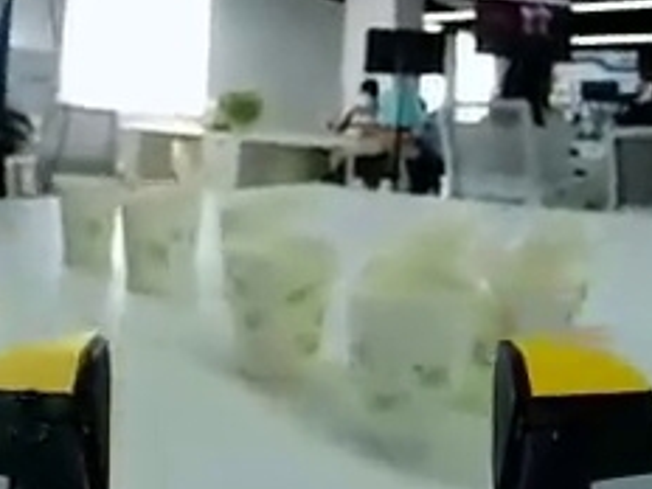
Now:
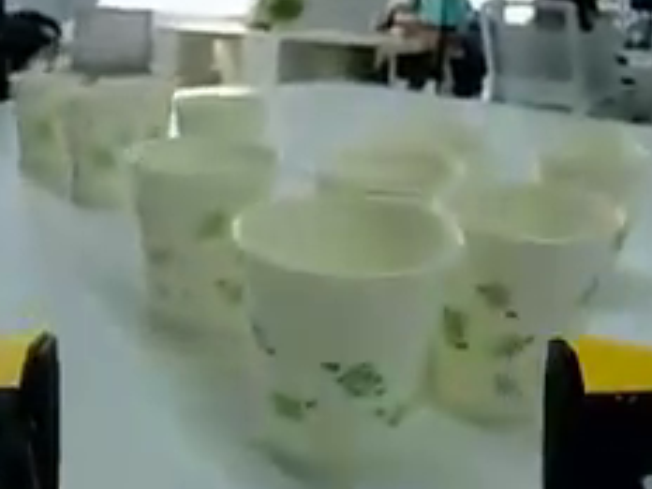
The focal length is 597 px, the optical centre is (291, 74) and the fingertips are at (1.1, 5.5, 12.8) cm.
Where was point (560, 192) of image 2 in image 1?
[521, 267]
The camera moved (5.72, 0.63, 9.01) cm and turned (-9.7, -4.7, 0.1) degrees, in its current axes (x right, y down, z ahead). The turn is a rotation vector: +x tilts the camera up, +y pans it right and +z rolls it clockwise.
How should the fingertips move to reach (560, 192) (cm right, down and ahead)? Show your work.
In image 1: (521, 267)
Lens distortion: too large to triangulate
Estimated depth ≈ 22.6 cm
Right of the camera ≈ 11.2 cm
Down from the camera ≈ 4.9 cm
Offset = (right, down, depth) − fingertips = (11.2, 4.9, 22.6) − (1.1, 5.5, 12.8) = (10.1, -0.6, 9.8) cm
Between the fingers? no
